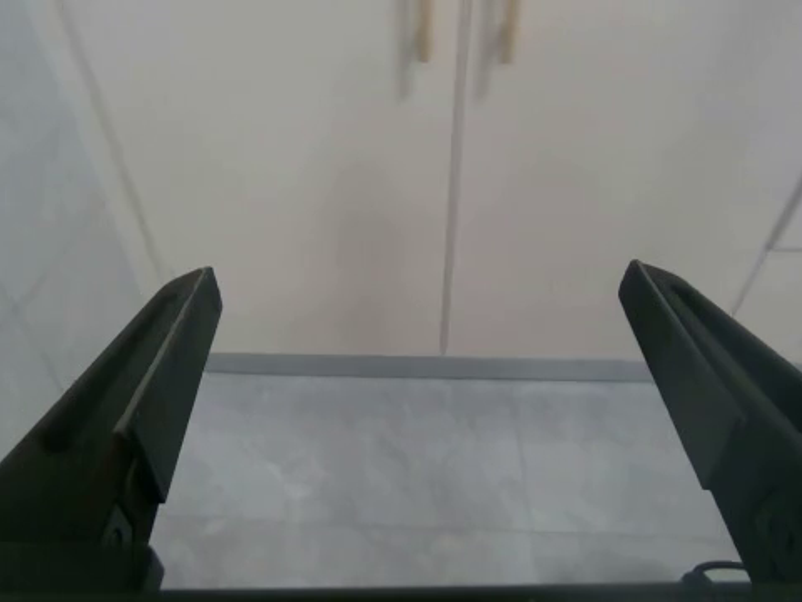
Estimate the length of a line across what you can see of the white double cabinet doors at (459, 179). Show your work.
Real size: about 77.8 cm
Endpoints: (131, 179), (797, 179)
Size in the image = 797 - 131 = 666 px
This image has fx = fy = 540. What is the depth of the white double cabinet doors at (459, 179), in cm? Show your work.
Distance = focal length * real size / size in the image = 540 * 77.8 / 666 = 63.1 cm
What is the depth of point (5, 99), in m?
0.502
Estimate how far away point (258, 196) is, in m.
0.658
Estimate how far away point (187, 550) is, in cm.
73.1
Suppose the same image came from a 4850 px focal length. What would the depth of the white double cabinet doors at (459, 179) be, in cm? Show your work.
Distance = focal length * real size / size in the image = 4850 * 77.8 / 666 = 566.6 cm
